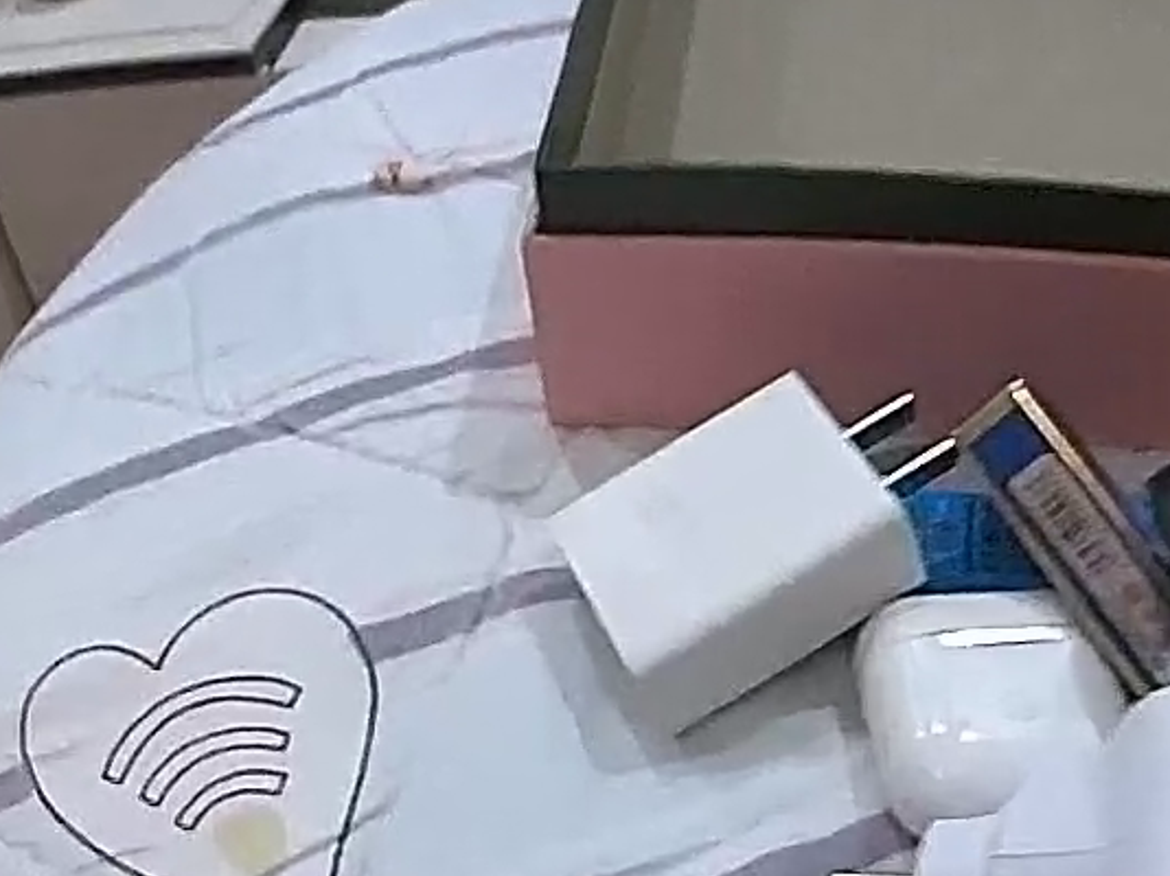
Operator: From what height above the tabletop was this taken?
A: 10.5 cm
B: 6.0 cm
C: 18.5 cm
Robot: C
